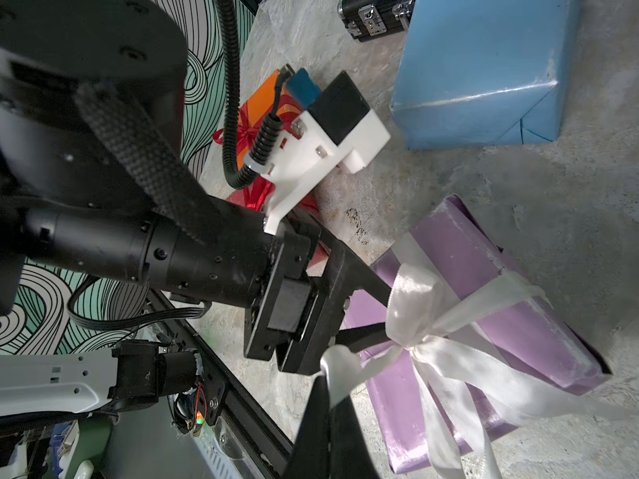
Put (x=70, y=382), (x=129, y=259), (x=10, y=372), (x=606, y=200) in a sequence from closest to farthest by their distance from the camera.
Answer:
(x=129, y=259) < (x=606, y=200) < (x=10, y=372) < (x=70, y=382)

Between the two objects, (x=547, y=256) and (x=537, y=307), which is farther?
(x=547, y=256)

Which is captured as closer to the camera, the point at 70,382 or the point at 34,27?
the point at 34,27

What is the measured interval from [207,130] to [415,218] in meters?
0.633

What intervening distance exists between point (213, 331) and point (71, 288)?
0.342 meters

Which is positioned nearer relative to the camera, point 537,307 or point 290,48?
point 537,307

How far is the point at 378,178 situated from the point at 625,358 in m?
0.268

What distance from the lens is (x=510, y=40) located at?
213 mm

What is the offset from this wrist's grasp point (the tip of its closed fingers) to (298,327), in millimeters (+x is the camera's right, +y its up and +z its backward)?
(-14, 4, -56)

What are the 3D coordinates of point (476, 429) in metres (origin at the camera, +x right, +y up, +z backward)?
(0.092, -0.104, -0.157)

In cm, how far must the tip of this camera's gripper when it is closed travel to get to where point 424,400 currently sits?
11.4

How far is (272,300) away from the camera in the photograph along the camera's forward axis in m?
0.141

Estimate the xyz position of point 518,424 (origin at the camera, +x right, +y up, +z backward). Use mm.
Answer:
(114, -98, -152)

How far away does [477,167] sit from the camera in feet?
0.932

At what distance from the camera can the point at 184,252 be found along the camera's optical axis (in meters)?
0.141

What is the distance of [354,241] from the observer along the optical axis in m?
0.357

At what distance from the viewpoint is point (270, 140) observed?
0.495ft

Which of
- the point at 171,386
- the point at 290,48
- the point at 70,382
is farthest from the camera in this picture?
the point at 290,48

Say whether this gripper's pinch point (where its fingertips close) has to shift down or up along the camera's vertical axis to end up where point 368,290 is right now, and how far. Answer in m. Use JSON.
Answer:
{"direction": "up", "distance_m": 0.021}

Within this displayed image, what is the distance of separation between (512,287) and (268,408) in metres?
0.340

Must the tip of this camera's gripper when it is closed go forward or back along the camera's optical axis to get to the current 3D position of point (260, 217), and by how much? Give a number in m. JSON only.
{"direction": "forward", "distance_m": 0.068}

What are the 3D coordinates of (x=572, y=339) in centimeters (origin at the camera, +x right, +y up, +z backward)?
(14.8, -5.4, -15.5)

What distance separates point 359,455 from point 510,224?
0.268m

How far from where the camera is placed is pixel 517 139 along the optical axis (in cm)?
25.3

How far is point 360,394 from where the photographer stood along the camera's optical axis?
0.996 feet

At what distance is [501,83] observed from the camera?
0.691 feet

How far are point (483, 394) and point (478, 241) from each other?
0.313ft
